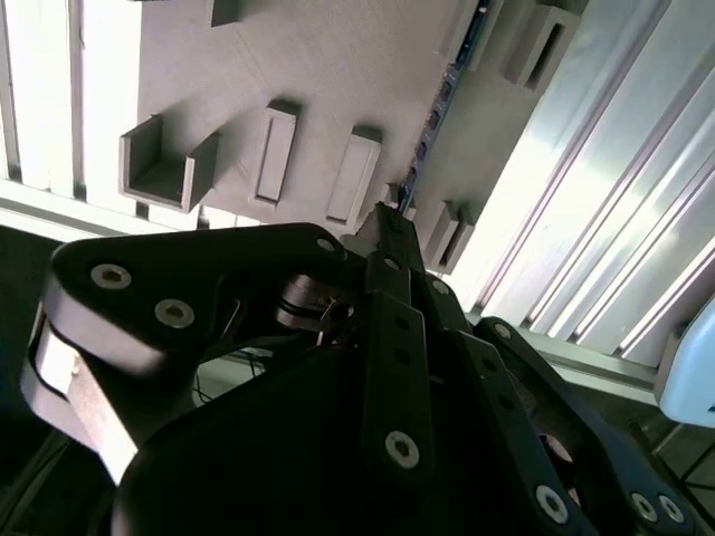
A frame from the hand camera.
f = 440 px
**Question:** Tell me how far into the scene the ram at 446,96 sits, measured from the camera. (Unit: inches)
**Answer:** 8.6 inches

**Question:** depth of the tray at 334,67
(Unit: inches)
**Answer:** 9.0 inches

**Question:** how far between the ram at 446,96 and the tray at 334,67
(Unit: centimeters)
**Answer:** 6.0 centimeters

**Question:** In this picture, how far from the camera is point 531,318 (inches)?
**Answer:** 12.6 inches

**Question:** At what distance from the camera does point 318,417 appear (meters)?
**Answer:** 0.071 meters

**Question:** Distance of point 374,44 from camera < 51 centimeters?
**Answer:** yep

